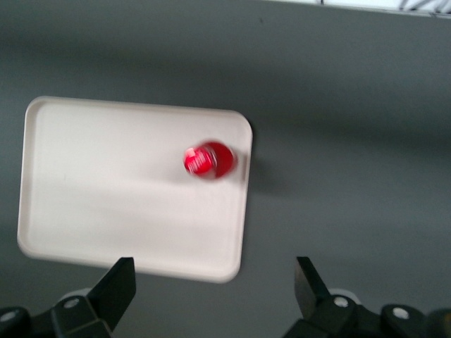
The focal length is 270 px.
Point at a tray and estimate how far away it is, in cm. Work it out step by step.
Pixel: (106, 190)
Edges: (21, 178), (246, 199)
Apparent size = √((246 − 21)² + (199 − 178)²) = 226 px
Physical size ≈ 38.2 cm
Depth = focal length × physical size ÷ apparent size = 270 × 38.2 ÷ 226 = 45.6 cm
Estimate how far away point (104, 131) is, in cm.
44.4
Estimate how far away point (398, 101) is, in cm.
41.3
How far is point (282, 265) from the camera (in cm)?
43.5
